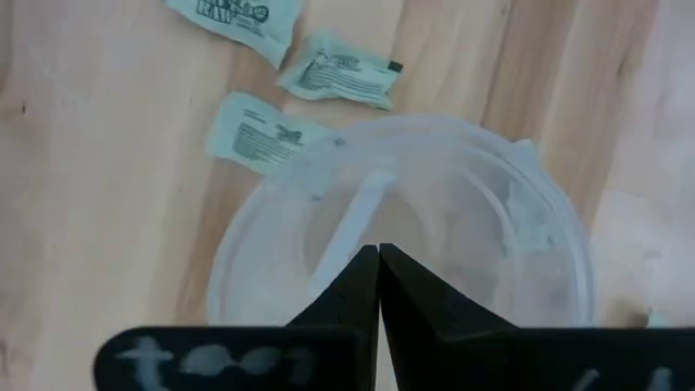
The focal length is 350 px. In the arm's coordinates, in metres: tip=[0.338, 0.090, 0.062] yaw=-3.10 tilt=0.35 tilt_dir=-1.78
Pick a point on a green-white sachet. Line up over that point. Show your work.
Green-white sachet: pixel (337, 71)
Going straight down, the gripper lands at: (358, 235)
Offset right in the image ≈ -0.012 m
Offset up in the image ≈ 0.080 m
Image right, in the arm's axes = (cos(yaw), sin(yaw)) = (cos(-3.10), sin(-3.10)) = (-0.999, -0.042)
Image up, in the arm's axes = (-sin(yaw), cos(yaw)) = (0.042, -0.999)
Move = offset right × image right + offset up × image up = -0.012 × (-0.999, -0.042) + 0.080 × (0.042, -0.999) = (0.015, -0.079) m
Target = tip + move = (0.338, 0.090) + (0.015, -0.079) = (0.353, 0.011) m
Distance to move = √(0.015² + (-0.079)²) = 0.080 m
Lined up already (within 0.02 m)? 0.080 ≥ 0.02, so no
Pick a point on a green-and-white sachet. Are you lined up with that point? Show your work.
Green-and-white sachet: pixel (258, 137)
Going straight down, the gripper lands at: (358, 235)
Offset right in the image ≈ -0.049 m
Offset up in the image ≈ 0.048 m
Image right, in the arm's axes = (cos(yaw), sin(yaw)) = (cos(-3.10), sin(-3.10)) = (-0.999, -0.042)
Image up, in the arm's axes = (-sin(yaw), cos(yaw)) = (0.042, -0.999)
Move = offset right × image right + offset up × image up = -0.049 × (-0.999, -0.042) + 0.048 × (0.042, -0.999) = (0.051, -0.046) m
Target = tip + move = (0.338, 0.090) + (0.051, -0.046) = (0.389, 0.044) m
Distance to move = √(0.051² + (-0.046)²) = 0.069 m
Lined up (within 0.02 m)? 0.069 ≥ 0.02, so no
